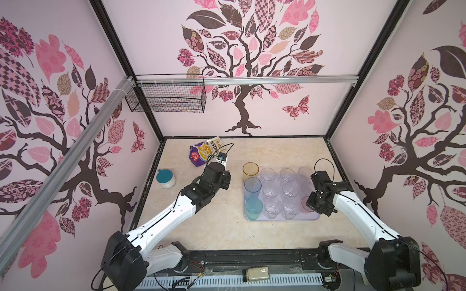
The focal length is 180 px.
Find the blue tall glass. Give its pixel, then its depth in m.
(251, 189), 0.818 m
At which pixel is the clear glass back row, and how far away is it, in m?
(290, 190), 0.902 m
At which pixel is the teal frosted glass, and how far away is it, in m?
(253, 206), 0.888 m
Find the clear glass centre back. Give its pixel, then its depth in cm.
(291, 209), 89.3 cm
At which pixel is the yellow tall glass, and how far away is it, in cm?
(251, 170), 90.5 cm
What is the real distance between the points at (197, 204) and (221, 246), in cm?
38.2
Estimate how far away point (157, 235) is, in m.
0.445
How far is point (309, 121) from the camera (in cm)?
119.3
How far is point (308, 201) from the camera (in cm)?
76.3
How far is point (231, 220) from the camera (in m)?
0.876
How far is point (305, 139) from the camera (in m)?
1.245
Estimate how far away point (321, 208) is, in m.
0.717
